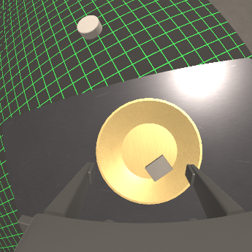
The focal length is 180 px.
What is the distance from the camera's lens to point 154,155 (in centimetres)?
24.4

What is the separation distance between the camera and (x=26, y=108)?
0.298 m

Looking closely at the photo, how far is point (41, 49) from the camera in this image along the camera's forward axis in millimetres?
304

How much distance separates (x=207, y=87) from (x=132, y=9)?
19.4cm

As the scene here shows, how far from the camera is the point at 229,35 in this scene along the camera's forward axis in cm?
23.9

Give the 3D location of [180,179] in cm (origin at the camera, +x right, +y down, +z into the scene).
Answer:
(7.2, 7.2, 22.3)

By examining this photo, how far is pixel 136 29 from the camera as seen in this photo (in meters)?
0.270

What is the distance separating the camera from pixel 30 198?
283mm

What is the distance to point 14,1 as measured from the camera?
0.350 m

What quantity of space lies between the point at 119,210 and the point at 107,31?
0.299 m

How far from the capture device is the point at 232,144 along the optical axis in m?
0.227

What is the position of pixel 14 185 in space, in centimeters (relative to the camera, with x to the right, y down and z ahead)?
(-22.3, 11.7, 29.2)

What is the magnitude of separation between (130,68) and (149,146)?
0.405 feet

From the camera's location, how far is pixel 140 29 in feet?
0.880

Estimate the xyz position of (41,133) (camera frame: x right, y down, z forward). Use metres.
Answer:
(-0.149, 0.013, 0.286)
